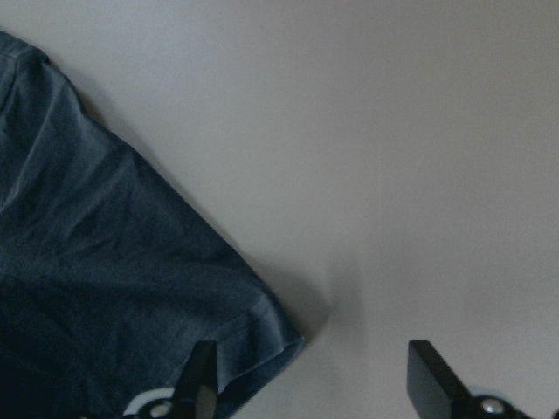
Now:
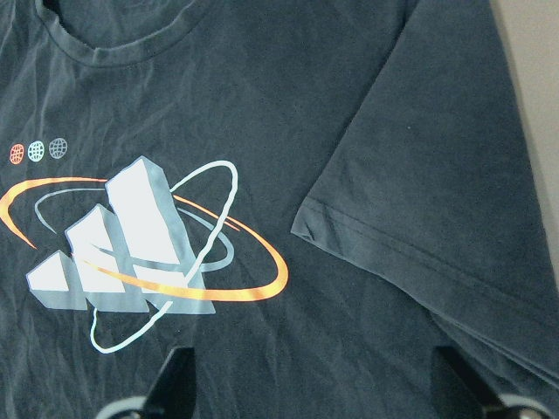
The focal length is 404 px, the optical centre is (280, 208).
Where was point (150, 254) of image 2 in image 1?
out of view
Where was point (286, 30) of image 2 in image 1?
out of view
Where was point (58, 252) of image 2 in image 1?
out of view
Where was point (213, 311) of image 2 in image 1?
out of view
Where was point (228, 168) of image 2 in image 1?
out of view
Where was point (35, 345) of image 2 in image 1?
out of view
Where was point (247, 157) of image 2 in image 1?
out of view
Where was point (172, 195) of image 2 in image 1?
out of view
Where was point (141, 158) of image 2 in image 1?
out of view
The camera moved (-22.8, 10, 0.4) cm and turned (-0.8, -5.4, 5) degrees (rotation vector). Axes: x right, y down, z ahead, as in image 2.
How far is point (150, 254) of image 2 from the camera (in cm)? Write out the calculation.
Match in image 1: out of view, so can't triangulate
Depth by eye ~ 29.3 cm
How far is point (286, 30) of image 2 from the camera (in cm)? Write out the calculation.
Match in image 1: out of view, so can't triangulate
Depth by eye ~ 28.0 cm
